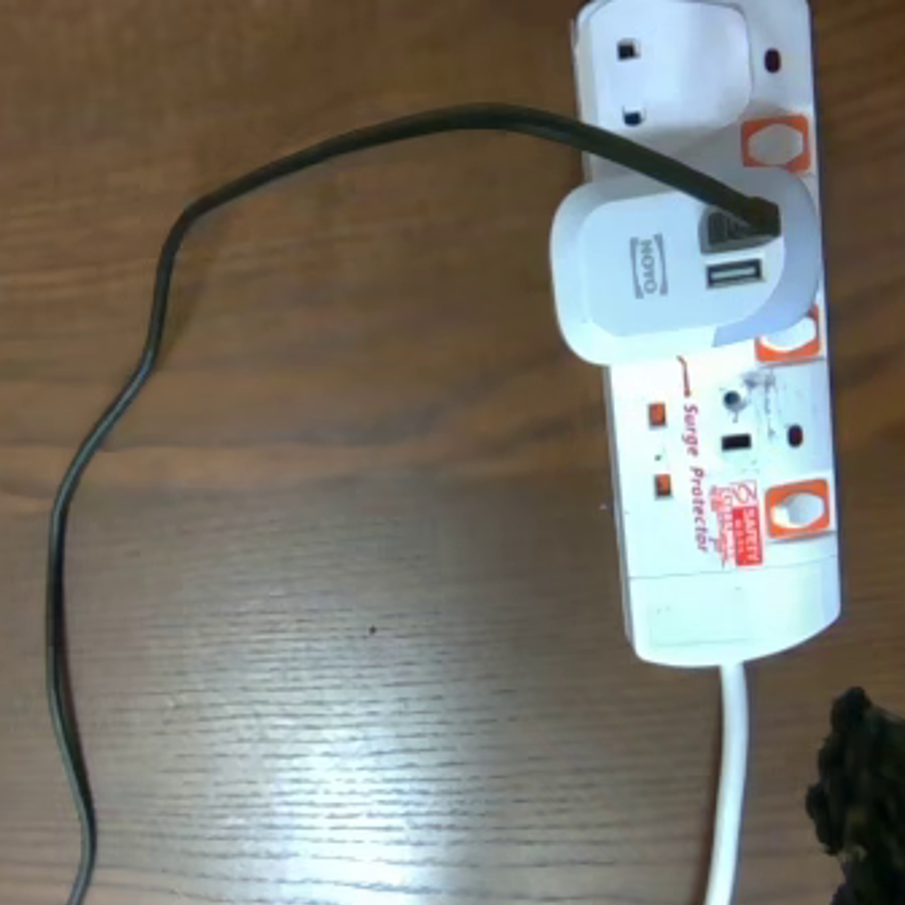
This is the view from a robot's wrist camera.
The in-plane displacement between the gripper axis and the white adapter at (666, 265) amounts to 3.2 in to the right and 1.1 in up.
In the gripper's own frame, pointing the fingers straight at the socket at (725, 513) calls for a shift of 4.5 in to the right and 1.9 in down.
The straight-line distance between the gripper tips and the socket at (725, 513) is 8.2 in.
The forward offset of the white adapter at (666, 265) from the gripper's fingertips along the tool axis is 6.3 in.
